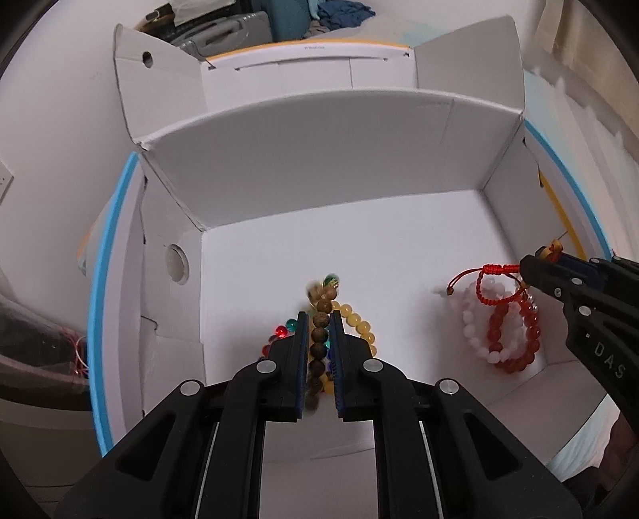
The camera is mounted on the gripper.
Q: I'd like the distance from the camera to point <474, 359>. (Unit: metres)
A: approx. 0.172 metres
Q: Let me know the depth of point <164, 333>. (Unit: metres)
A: approx. 0.140 metres
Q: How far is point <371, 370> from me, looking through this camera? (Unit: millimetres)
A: approx. 72 millimetres
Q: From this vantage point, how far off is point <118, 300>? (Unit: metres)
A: approx. 0.098 metres
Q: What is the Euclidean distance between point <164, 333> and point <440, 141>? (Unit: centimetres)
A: approx. 26.9 centimetres
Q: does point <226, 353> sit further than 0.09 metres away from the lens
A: yes
